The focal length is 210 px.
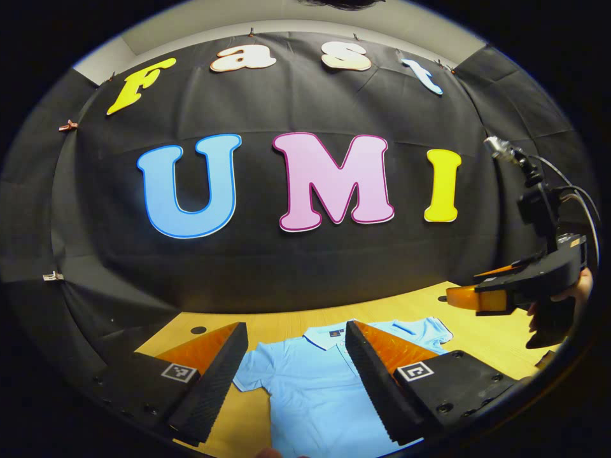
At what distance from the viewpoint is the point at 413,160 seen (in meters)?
0.593

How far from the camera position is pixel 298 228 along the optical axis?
0.558 meters

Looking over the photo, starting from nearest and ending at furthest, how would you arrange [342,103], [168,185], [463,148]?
[168,185] → [342,103] → [463,148]

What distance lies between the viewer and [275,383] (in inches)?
11.49

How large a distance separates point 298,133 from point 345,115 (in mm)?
174

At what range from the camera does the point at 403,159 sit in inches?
23.16

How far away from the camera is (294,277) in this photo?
23.91 inches

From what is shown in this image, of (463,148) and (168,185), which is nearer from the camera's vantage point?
(168,185)

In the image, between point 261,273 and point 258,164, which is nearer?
point 258,164

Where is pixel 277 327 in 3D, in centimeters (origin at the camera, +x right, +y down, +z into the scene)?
(-8.3, 33.8, 55.8)

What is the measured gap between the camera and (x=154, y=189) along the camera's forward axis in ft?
1.524

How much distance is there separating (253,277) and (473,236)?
90.1cm

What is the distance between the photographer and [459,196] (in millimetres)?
637

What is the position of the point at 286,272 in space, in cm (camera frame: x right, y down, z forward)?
(-5.5, 14.6, 59.6)

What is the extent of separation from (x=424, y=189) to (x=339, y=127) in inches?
14.35

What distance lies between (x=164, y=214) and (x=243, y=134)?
1.106 ft

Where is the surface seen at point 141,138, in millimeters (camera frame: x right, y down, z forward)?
(-512, -328, 427)

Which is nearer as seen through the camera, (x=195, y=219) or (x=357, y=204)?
(x=195, y=219)

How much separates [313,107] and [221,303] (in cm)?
78.1

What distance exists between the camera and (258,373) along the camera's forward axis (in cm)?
32.8

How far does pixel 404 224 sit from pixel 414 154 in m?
0.278

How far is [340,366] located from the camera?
342mm

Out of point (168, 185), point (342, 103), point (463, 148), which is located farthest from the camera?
point (463, 148)
